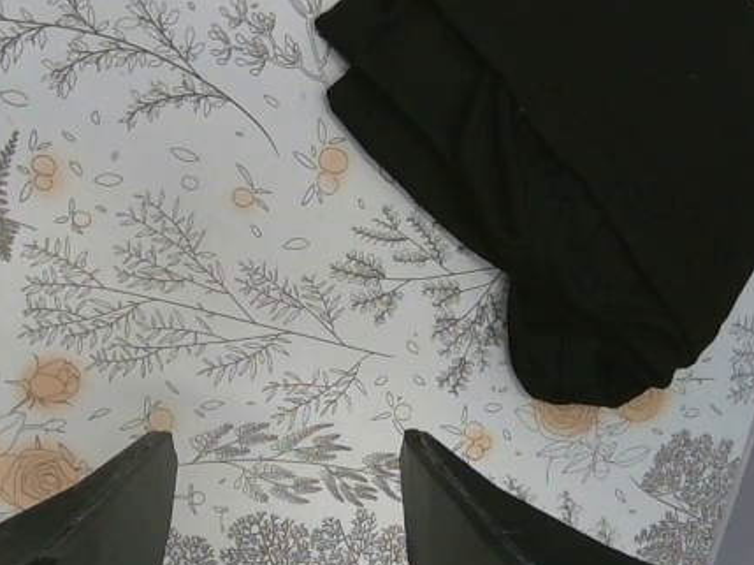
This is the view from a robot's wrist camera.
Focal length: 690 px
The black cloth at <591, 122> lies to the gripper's right.
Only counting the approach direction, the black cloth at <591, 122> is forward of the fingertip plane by 7.5 inches.
